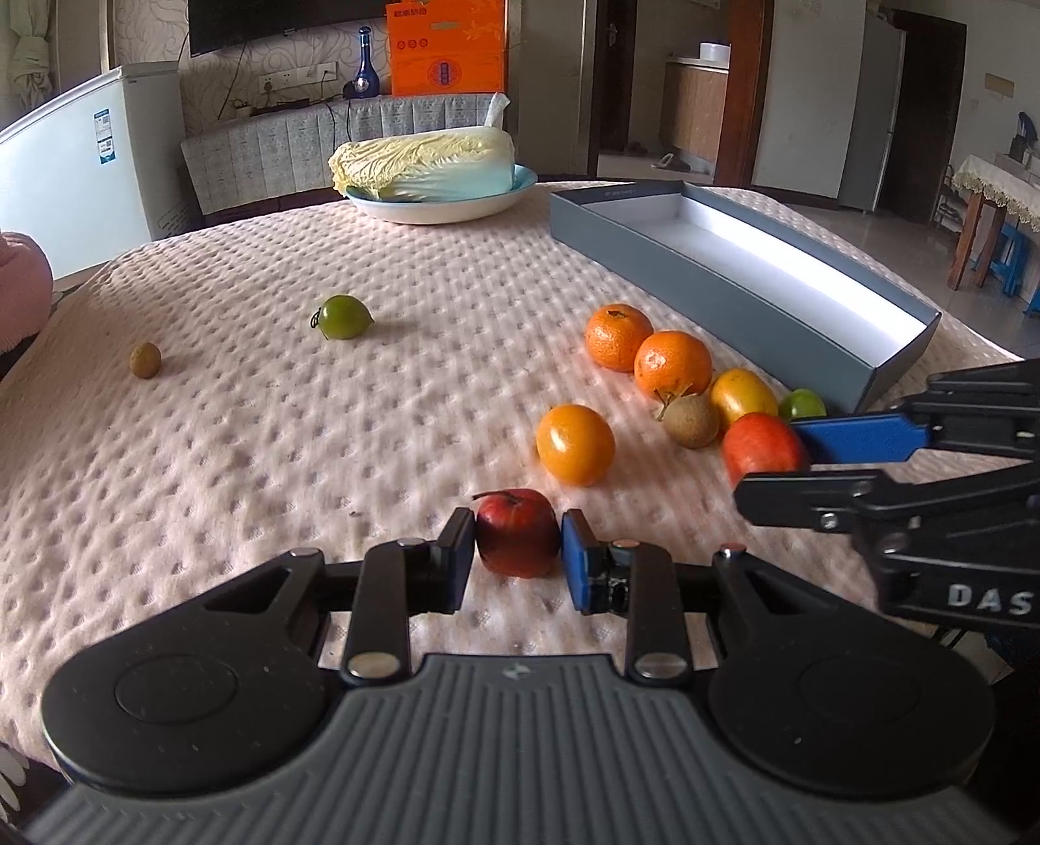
Prompt: For the small dark red apple to end up at the brown longan, does it shift right or left?
Response: Left

Prompt: Tell me whether the green fruit @ x=342, y=316 has to head closer to the camera or farther from the camera to reach the cabbage.
Response: Farther

Prompt: Does the green fruit @ x=342, y=316 have to move farther from or closer to the camera to get to the orange fruit @ x=575, y=444?
Response: Closer

Prompt: If the orange fruit @ x=575, y=444 were picked up and set down at the brown longan, which way would it have moved across the image: left or right?
Response: Left

Prompt: State which way the yellow fruit @ x=743, y=396 must move sideways for it to be horizontally centred in the photo.
Response: Left

Prompt: Does the brown longan lie farther from the camera than the cabbage, or closer to it?
Response: Closer

